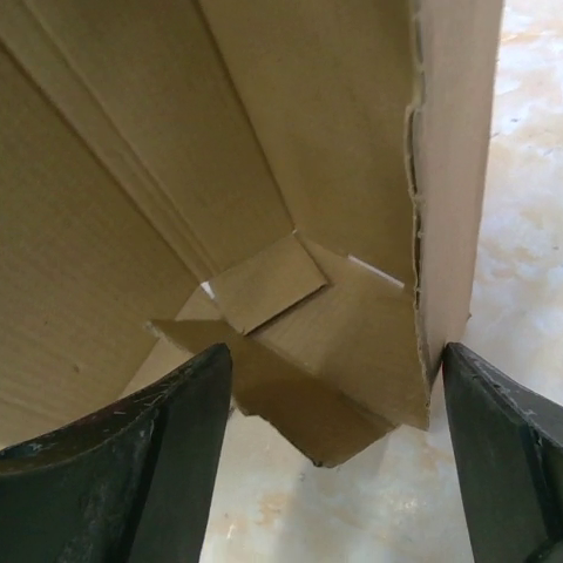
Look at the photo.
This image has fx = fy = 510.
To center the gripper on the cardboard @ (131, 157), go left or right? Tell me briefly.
Looks like left.

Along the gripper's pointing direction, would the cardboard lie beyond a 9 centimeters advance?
No.

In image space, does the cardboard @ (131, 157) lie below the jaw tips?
No.

